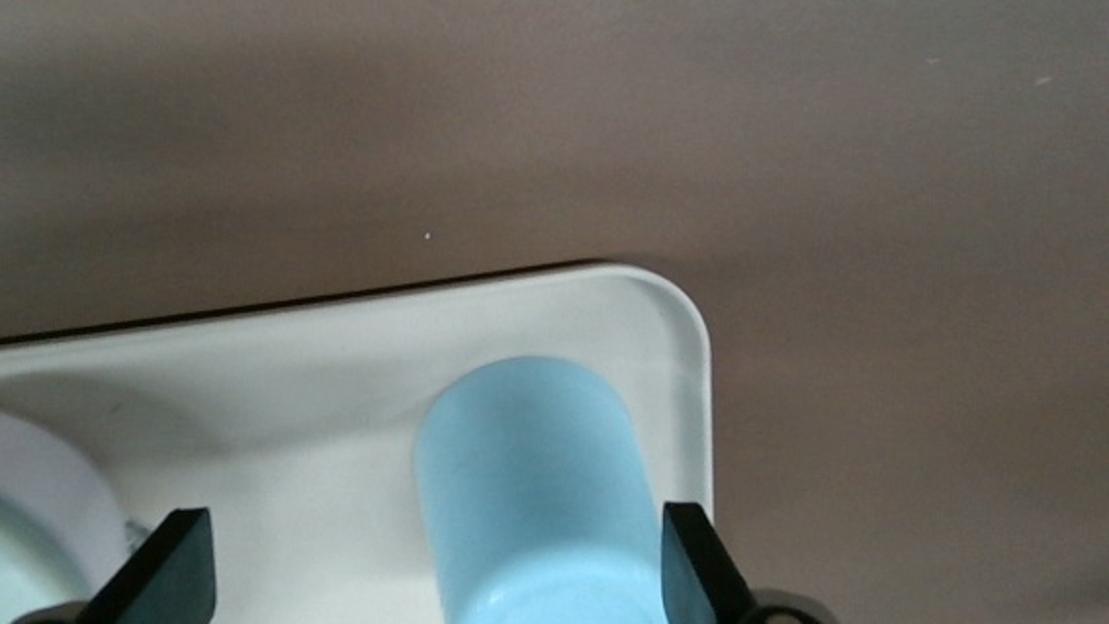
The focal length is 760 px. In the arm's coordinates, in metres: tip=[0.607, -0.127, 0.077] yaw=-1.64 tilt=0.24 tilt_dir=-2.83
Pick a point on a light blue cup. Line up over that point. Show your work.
Light blue cup: at (532, 484)
Where the gripper would land: (432, 351)
Error right in the picture ≈ 0.024 m
Error up in the picture ≈ -0.012 m
Picture right, in the arm's axes = (cos(yaw), sin(yaw)) = (cos(-1.64), sin(-1.64)) = (-0.069, -0.998)
Picture up, in the arm's axes = (-sin(yaw), cos(yaw)) = (0.998, -0.069)
Move = error right * picture right + error up * picture up = 0.024 * (-0.069, -0.998) + (-0.012) * (0.998, -0.069) = (-0.014, -0.023) m
Target = tip + move = (0.607, -0.127) + (-0.014, -0.023) = (0.593, -0.150) m
Length of the move = sqrt((-0.014)^2 + (-0.023)^2) = 0.027 m
Lined up before the move (within 0.02 m)? 0.027 >= 0.02, so no
